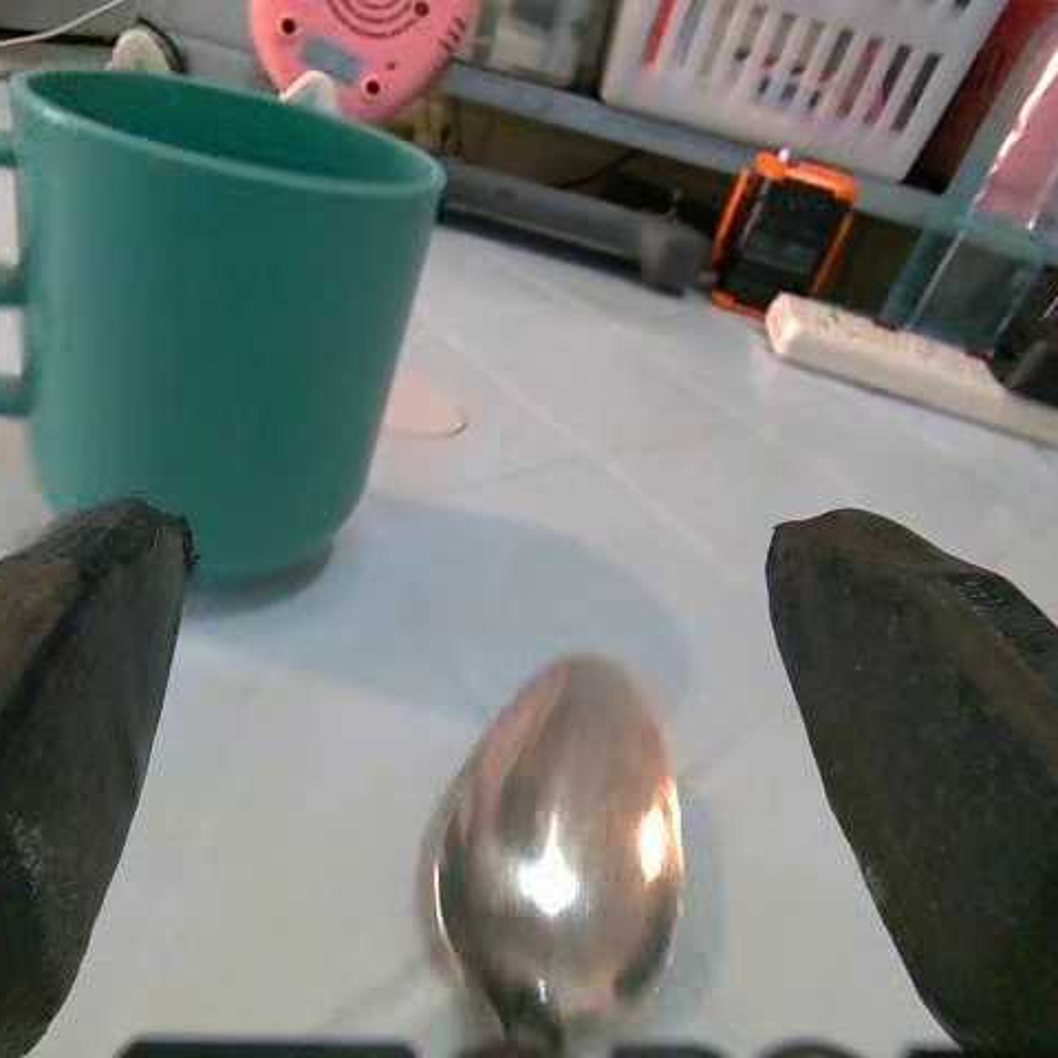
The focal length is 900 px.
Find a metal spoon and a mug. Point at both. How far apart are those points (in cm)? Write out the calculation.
Metal spoon: at (556, 849), depth ~ 14.2 cm
Mug: at (210, 307), depth ~ 15.2 cm
Offset across the image ~ 10.6 cm
Depth offset = 15.2 - 14.2 = 1.0 cm
Straight-line distance = sqrt(offset across the image**2 + depth offset**2) = sqrt(10.6**2 + 1.0**2) = 10.6 cm
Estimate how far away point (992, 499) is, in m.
0.380
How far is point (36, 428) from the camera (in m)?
0.184
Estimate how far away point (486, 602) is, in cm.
22.5
